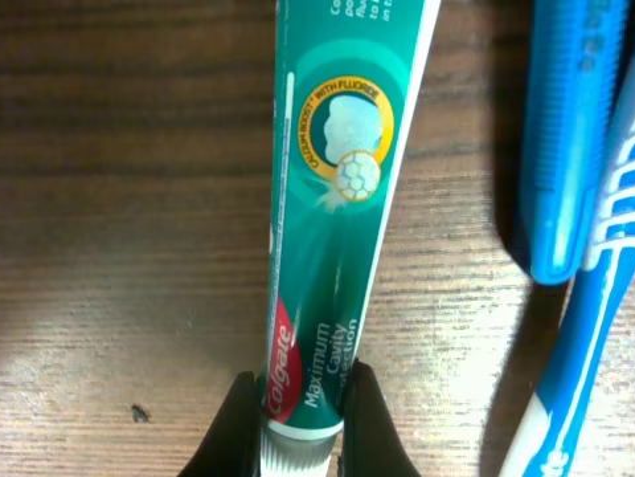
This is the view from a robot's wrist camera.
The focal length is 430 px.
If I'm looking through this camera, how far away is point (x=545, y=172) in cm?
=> The camera sees point (x=545, y=172) at a depth of 7.9 cm.
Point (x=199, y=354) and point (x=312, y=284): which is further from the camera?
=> Looking at point (x=199, y=354) and point (x=312, y=284), the one further back is point (x=199, y=354).
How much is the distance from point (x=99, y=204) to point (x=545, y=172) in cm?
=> Between point (x=99, y=204) and point (x=545, y=172), the distance is 8.9 cm.
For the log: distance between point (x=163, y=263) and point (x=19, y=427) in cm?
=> In the real scene, point (x=163, y=263) and point (x=19, y=427) are separated by 7.0 cm, point to point.
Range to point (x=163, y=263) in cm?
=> The distance from the camera to point (x=163, y=263) is 9.6 cm.
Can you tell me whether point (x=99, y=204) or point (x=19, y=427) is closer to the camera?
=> Looking at point (x=99, y=204) and point (x=19, y=427), what sits nearer the lens is point (x=99, y=204).
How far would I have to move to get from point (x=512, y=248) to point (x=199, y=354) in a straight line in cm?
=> The distance of point (x=512, y=248) from point (x=199, y=354) is about 7.5 cm.
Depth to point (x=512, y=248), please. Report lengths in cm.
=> Point (x=512, y=248) sits 9.4 cm from the camera.
